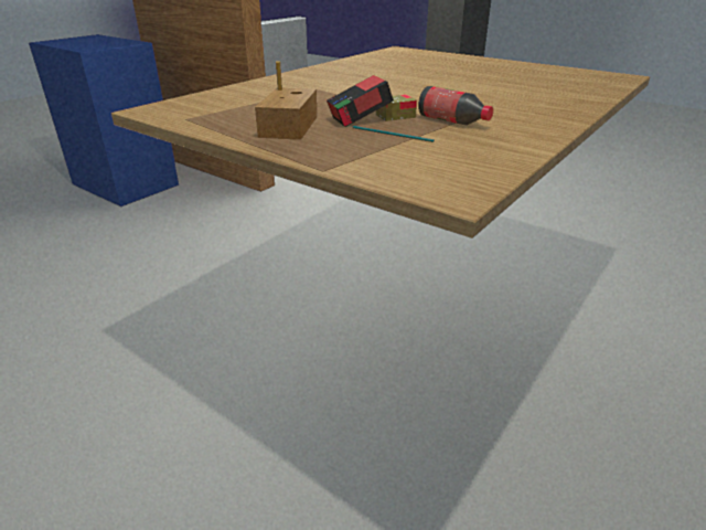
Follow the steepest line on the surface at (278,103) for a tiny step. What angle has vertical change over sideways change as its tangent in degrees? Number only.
1
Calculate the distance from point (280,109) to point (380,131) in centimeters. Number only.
20.6
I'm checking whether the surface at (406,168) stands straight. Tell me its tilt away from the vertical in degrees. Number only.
90
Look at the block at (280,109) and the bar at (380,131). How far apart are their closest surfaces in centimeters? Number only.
9.0
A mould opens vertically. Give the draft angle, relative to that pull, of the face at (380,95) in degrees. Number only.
0
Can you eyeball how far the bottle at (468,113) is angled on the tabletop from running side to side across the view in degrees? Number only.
41
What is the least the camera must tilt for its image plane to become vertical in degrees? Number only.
32
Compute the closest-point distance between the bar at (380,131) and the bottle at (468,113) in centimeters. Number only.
10.9
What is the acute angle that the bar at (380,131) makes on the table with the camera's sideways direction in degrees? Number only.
30
